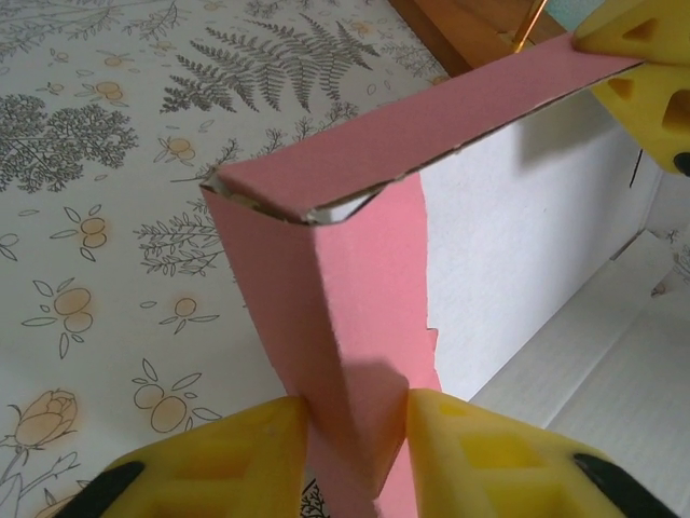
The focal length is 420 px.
Input: Which direction and how far sideways to align the fingertips with the paper box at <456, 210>? (in centimeters)
Output: Right by 2.7 centimeters.
Input: How big a vertical shift, in the tool frame, aims the gripper at the wooden block at <468, 35>? (in centimeters)
Output: Up by 8.6 centimeters.
Input: Relative to my fingertips, how far to the side is the wooden block at <468, 35>? (in centimeters)
Output: Right by 8.4 centimeters.
